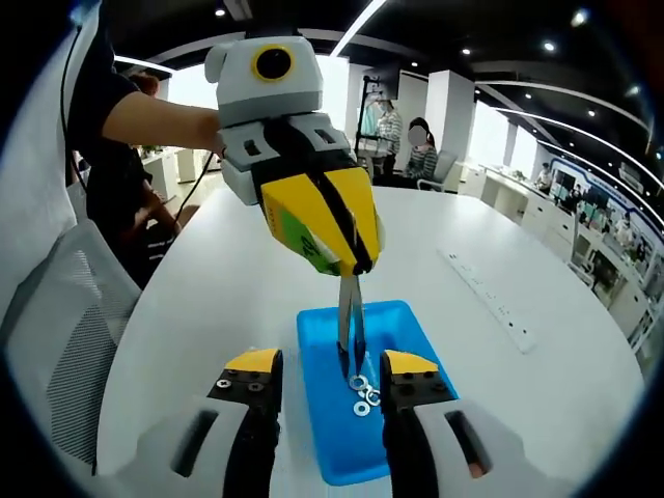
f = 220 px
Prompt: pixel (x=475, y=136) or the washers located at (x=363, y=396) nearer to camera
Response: The washers located at (x=363, y=396).

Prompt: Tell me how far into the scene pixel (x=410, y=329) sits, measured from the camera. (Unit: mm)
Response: Around 215 mm.

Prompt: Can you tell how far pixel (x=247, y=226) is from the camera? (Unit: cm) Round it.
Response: Around 46 cm.

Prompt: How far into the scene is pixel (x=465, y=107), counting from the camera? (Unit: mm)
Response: Around 2935 mm.

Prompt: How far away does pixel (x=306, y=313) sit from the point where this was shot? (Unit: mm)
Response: Around 209 mm.

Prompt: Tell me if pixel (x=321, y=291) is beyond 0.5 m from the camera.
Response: No.

